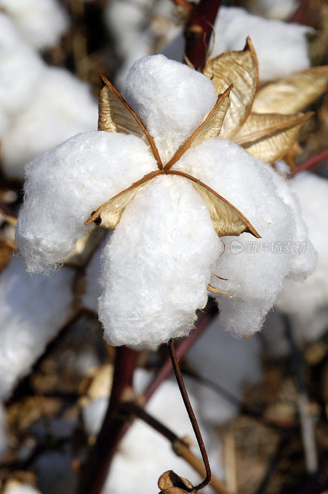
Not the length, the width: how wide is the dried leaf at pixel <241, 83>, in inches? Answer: 0.8 in
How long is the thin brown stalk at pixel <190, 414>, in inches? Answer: 1.7 in
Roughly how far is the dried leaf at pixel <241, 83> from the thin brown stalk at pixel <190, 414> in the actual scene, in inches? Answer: 4.5 in
